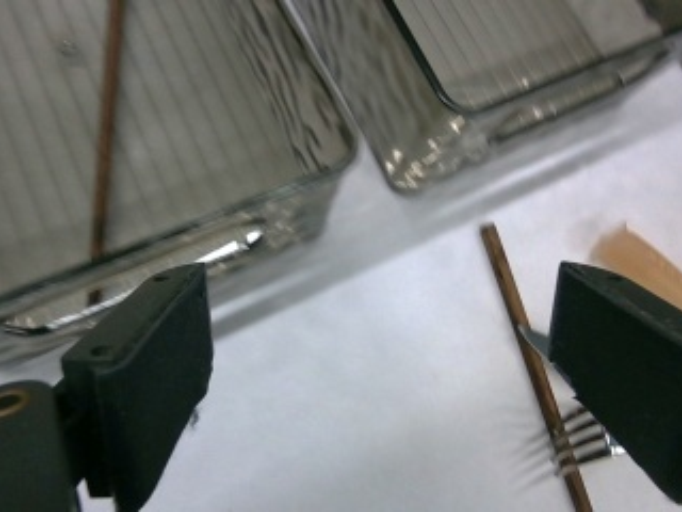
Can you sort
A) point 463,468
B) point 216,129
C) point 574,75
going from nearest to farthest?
point 574,75 → point 463,468 → point 216,129

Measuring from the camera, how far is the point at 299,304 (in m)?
0.206

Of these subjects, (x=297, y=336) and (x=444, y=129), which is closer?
(x=444, y=129)

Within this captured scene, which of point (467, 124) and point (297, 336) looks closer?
point (467, 124)

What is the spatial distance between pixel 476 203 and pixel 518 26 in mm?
110

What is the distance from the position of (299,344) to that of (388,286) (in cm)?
4.8

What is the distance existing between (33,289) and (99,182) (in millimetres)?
98

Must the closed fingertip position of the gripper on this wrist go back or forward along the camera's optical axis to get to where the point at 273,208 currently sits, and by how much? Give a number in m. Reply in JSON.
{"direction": "forward", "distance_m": 0.029}

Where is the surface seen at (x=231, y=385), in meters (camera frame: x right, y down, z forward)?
(-0.046, 0.054, 0.194)

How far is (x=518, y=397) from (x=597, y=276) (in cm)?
14.0

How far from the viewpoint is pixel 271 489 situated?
186mm

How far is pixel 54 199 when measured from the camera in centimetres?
20.1

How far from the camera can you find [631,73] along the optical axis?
0.683 feet

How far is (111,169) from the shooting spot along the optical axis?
207mm

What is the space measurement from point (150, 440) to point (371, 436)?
5.54 inches

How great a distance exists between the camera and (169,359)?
0.077 meters

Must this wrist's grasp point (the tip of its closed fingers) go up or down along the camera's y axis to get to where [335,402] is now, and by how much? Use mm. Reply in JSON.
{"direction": "down", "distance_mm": 55}

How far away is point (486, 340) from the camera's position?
8.34 inches

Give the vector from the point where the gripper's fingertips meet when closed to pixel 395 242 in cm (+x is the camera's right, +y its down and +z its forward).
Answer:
(1.5, -1.4, 10.5)

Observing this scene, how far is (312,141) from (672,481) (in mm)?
152

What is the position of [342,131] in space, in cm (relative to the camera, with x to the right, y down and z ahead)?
(0.0, -4.0, 14.8)

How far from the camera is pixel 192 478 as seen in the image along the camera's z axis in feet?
0.602

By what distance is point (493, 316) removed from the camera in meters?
0.215

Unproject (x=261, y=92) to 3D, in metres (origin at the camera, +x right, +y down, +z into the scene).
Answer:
(-0.038, -0.079, 0.223)

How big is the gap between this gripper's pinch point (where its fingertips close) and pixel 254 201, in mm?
48

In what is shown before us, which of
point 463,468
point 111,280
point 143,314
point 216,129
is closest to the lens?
point 143,314
